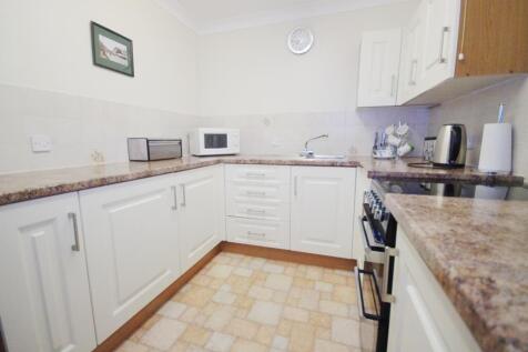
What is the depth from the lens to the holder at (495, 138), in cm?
107.7
